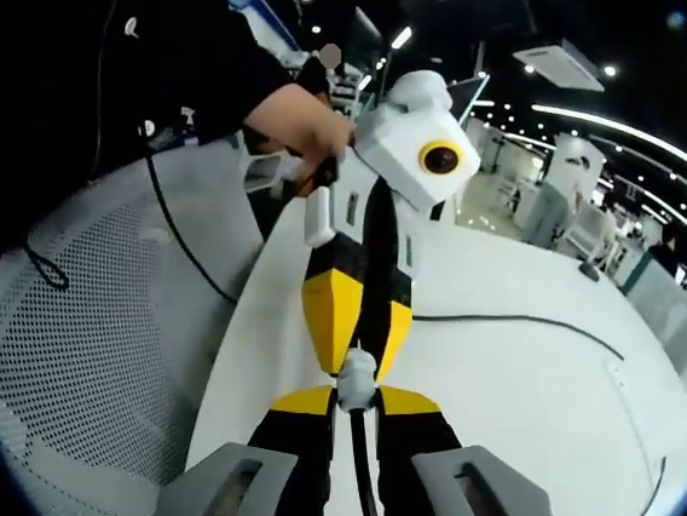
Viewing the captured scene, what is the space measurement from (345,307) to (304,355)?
0.444 feet

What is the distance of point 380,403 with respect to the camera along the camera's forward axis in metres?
0.091

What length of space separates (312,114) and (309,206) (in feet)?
0.510

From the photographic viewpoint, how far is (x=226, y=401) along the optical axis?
0.170m

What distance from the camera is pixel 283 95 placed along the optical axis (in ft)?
0.772

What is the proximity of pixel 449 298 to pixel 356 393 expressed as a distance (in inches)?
11.28

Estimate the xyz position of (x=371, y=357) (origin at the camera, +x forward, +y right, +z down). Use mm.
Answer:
(120, 14, 50)

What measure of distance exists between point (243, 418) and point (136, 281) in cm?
14.2

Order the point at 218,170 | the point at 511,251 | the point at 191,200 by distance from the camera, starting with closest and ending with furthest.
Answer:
the point at 191,200 < the point at 218,170 < the point at 511,251

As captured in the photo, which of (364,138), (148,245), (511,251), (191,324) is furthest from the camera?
(511,251)

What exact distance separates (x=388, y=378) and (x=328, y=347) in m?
0.139

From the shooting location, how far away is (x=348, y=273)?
0.418ft

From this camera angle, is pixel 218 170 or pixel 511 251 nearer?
pixel 218 170

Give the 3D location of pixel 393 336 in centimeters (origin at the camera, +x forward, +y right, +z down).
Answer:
(13.8, 2.8, 4.4)

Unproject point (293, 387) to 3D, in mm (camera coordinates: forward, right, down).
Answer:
(198, -43, 110)

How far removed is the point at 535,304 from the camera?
37.3cm

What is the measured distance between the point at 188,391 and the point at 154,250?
0.431ft

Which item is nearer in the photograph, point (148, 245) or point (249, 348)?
point (148, 245)

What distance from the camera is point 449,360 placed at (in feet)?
0.817

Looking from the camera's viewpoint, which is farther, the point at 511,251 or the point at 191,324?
the point at 511,251

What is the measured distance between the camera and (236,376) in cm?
19.4

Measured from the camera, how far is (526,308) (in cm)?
35.7

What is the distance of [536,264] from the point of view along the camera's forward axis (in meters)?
0.533
